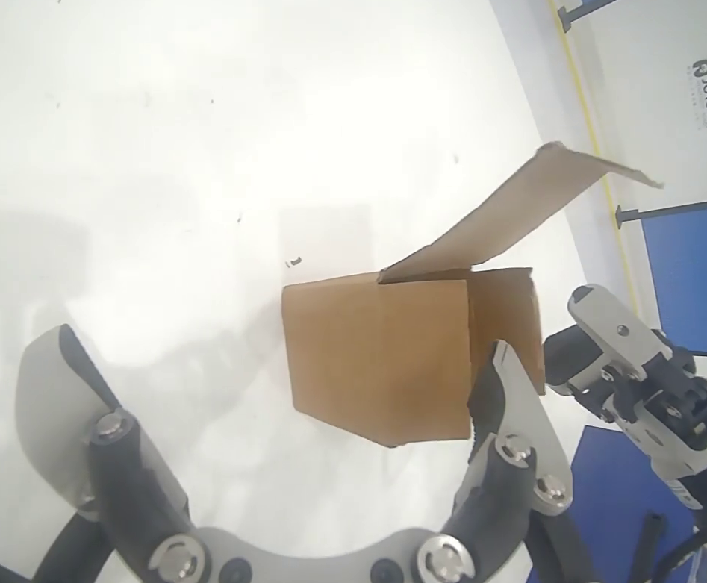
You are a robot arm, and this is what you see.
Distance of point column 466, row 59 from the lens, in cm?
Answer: roughly 37.6 cm
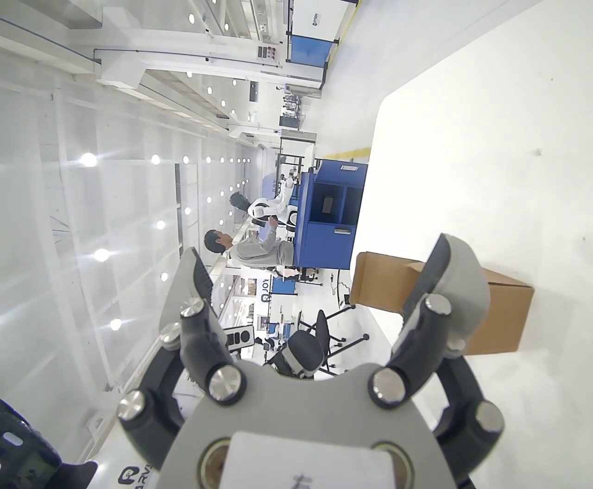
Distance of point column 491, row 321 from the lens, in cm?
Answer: roughly 22.5 cm
